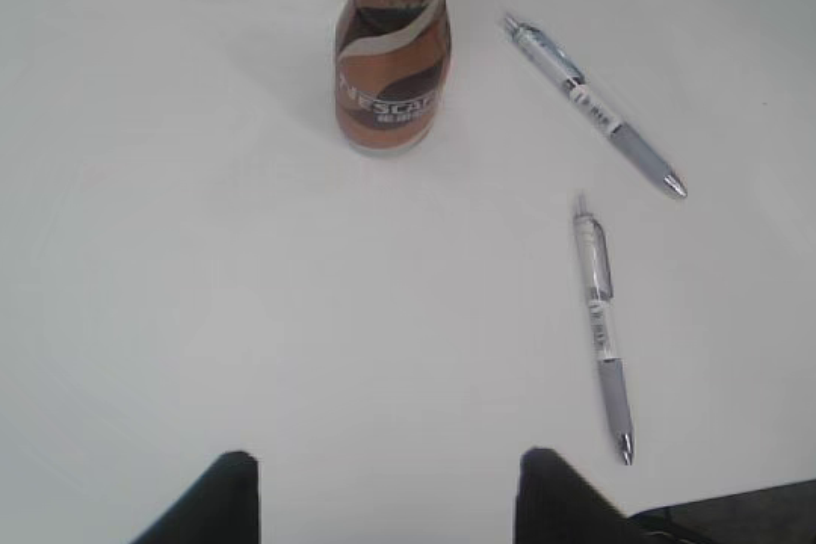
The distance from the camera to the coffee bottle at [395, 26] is 0.316 meters.
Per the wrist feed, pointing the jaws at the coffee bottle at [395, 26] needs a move up.
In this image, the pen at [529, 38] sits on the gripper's right.
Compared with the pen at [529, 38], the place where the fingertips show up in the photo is lower.
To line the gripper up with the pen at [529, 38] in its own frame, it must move 0.063 meters up.
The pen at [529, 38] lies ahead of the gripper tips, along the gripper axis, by 0.369 meters.
